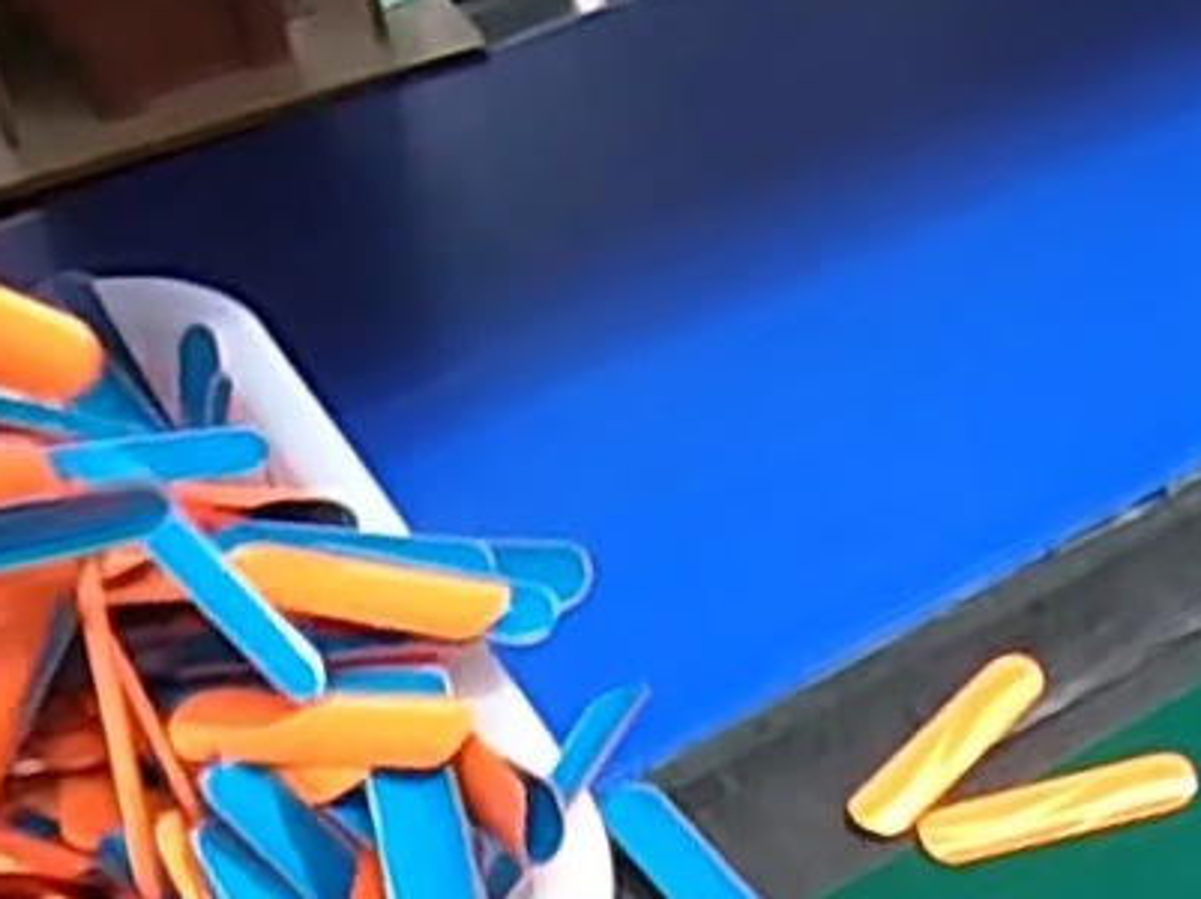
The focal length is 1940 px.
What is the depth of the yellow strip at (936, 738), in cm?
44.8
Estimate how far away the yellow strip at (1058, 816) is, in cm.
43.5
